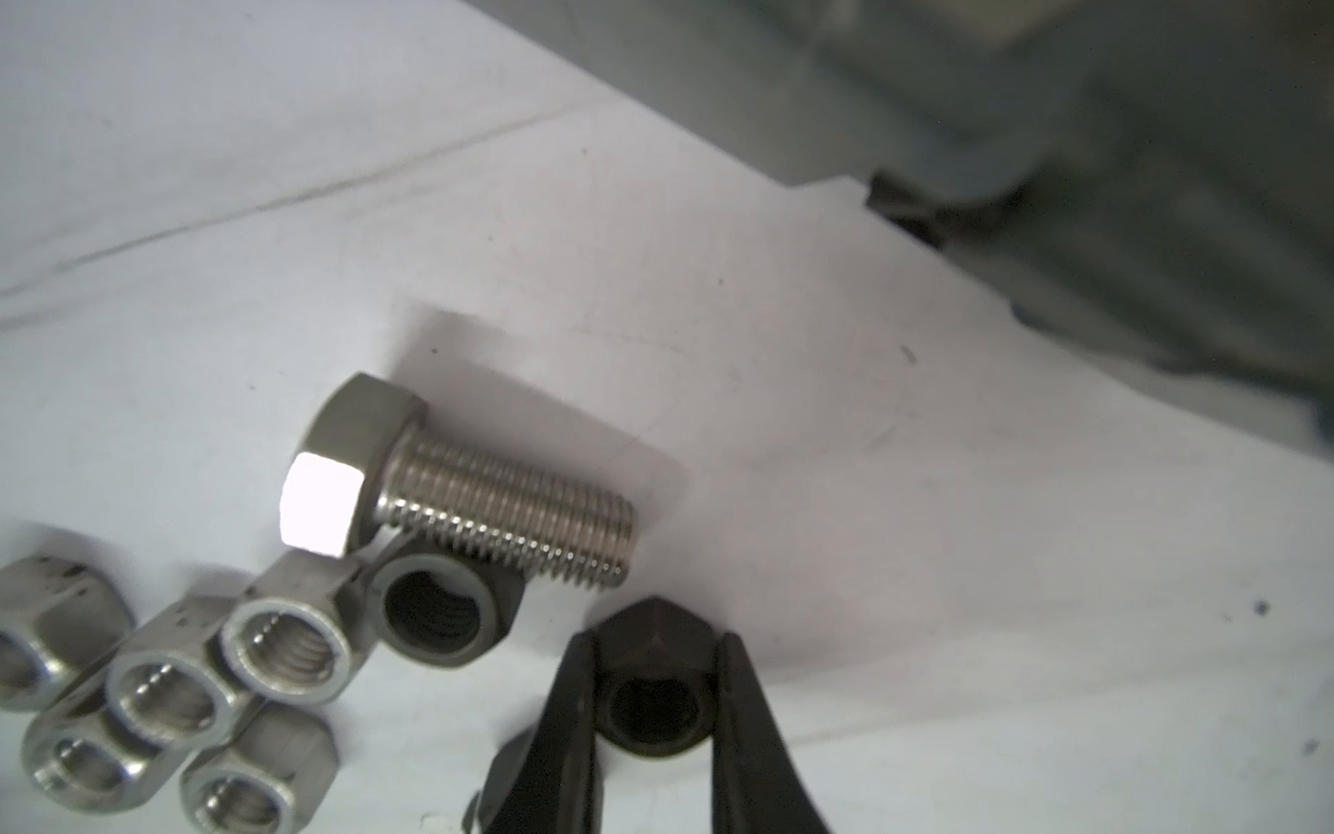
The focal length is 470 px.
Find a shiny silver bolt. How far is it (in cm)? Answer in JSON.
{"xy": [497, 497], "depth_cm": 6.7}
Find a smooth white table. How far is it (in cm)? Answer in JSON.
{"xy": [866, 470], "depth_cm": 8.4}
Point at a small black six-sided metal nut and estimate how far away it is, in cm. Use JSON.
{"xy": [654, 697], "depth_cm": 9.0}
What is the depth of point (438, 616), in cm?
8.3
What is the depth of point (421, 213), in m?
0.072
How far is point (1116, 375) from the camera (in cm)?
7.8
